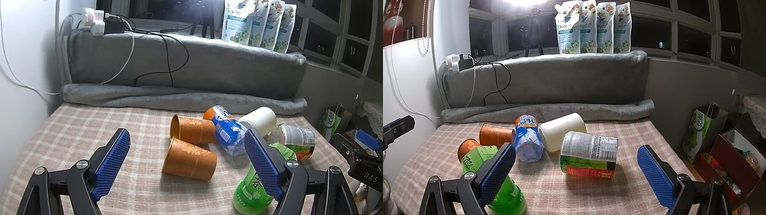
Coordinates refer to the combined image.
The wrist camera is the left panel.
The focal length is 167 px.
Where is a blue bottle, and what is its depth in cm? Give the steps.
Location: (230, 135)
Edges: (216, 138), (239, 121)
Span in pixels = sqrt((239 - 216)**2 + (138 - 121)**2) = 29 px
Actual span ~ 6.1 cm
Distance from the camera = focal length * actual span / span in pixels = 167 * 6.1 / 29 = 35.1 cm
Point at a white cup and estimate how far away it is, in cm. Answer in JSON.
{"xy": [260, 120], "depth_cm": 35.8}
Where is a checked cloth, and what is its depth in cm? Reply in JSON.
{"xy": [82, 143], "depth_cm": 29.1}
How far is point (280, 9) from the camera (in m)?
0.55
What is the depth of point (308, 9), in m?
1.16
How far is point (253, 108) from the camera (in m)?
0.49
